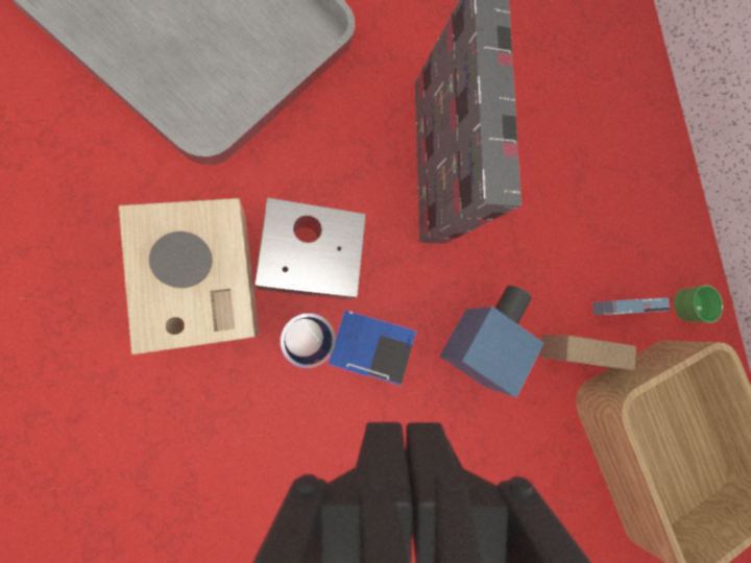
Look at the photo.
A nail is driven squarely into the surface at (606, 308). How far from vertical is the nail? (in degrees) 90
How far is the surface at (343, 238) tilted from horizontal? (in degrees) 0
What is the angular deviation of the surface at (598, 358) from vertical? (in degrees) 90
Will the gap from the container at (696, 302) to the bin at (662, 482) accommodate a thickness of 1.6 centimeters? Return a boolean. true
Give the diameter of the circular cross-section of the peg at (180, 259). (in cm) 4.4
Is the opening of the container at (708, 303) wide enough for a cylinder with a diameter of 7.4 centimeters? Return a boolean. false
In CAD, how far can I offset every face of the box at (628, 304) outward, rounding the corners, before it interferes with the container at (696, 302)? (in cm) 4.1
